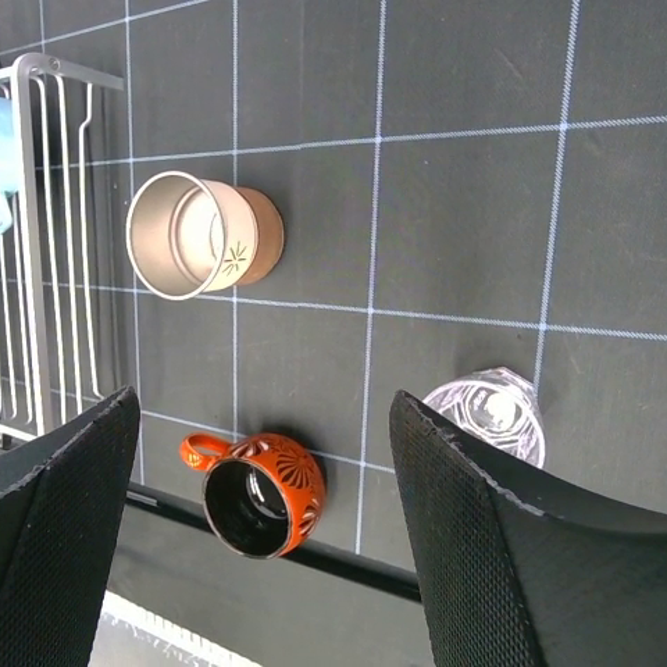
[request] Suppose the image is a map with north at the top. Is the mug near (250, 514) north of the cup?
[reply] No.
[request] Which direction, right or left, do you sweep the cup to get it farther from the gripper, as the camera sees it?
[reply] Left.
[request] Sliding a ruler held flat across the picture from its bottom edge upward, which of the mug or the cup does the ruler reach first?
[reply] The mug.
